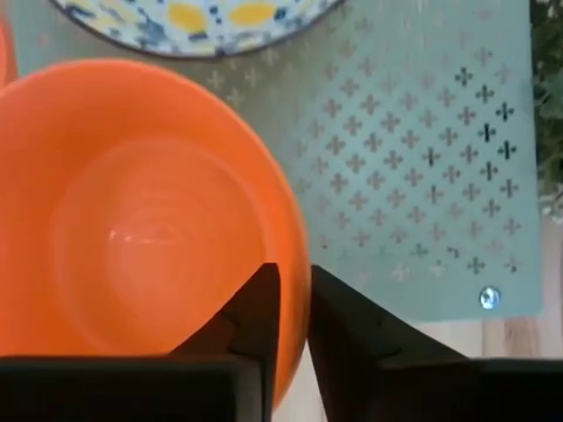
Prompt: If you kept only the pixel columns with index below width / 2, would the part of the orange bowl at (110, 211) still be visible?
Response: yes

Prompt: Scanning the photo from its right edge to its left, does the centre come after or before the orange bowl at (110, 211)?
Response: before

